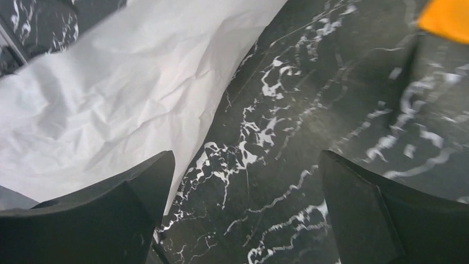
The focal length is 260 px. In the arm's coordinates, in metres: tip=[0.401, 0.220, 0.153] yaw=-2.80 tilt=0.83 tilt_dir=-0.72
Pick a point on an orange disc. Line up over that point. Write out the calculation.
Orange disc: pixel (462, 15)
Where the gripper would land: (307, 120)
Error right in the picture ≈ 0.113 m
Error up in the picture ≈ 0.086 m
Picture right, in the arm's axes = (cos(yaw), sin(yaw)) = (cos(-2.80), sin(-2.80)) = (-0.942, -0.335)
Picture up, in the arm's axes = (-sin(yaw), cos(yaw)) = (0.335, -0.942)
Move = error right * picture right + error up * picture up = 0.113 * (-0.942, -0.335) + 0.086 * (0.335, -0.942) = (-0.078, -0.119) m
Target = tip + move = (0.401, 0.220) + (-0.078, -0.119) = (0.323, 0.101) m
Distance to move = sqrt((-0.078)^2 + (-0.119)^2) = 0.142 m
Lined up before moving (within 0.02 m)? 0.142 >= 0.02, so no
